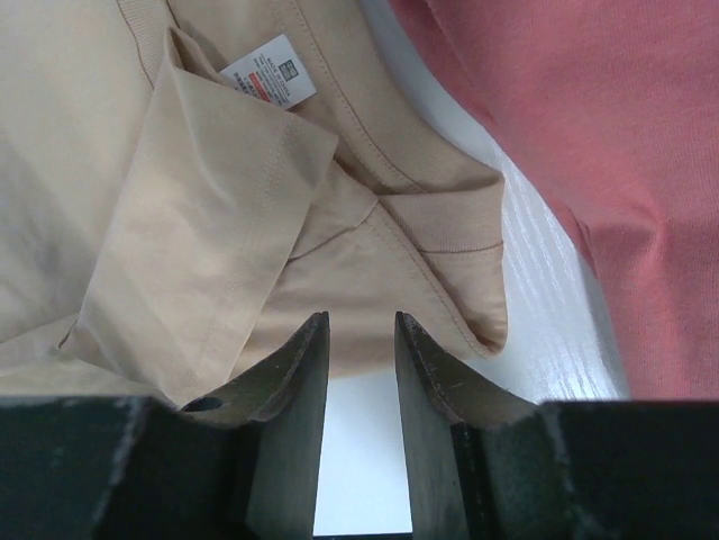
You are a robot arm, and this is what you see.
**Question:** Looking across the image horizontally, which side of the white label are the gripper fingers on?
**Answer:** Right

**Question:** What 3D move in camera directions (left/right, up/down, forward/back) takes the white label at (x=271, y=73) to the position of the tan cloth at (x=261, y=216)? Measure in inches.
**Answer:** 0.3 inches to the left, 2.2 inches down, 0.8 inches forward

